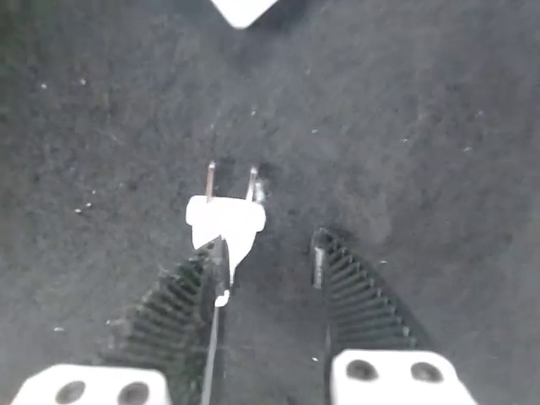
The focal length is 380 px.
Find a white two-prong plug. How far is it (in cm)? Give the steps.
Location: (234, 219)
Endpoints: (190, 198), (255, 234)
Size in the image = sqrt((255 - 190)**2 + (234 - 198)**2) = 74 px
True size ~ 2.4 cm
Depth = focal length * true size / size in the image = 380 * 2.4 / 74 = 12.3 cm
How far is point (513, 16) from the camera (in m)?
0.119
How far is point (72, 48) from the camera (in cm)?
10.8
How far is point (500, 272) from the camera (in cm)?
14.9
